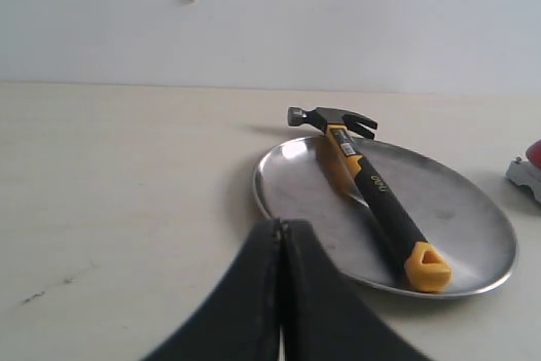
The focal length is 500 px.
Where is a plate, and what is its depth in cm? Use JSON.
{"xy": [455, 214], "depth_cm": 52.3}
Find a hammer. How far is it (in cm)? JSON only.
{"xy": [427, 271], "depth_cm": 39.3}
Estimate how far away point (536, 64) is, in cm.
90.2
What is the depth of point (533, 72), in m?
0.910
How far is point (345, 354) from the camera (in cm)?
6.6
